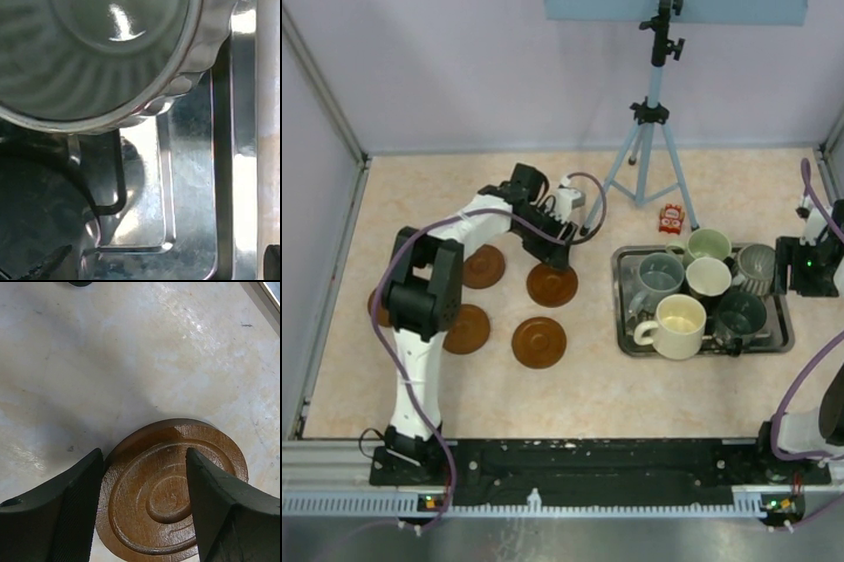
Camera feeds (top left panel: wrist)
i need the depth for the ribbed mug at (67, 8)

21.6 cm.

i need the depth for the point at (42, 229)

19.3 cm.

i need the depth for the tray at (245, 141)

21.7 cm.

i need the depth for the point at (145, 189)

24.0 cm.

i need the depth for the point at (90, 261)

23.7 cm.

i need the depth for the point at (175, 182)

23.6 cm.

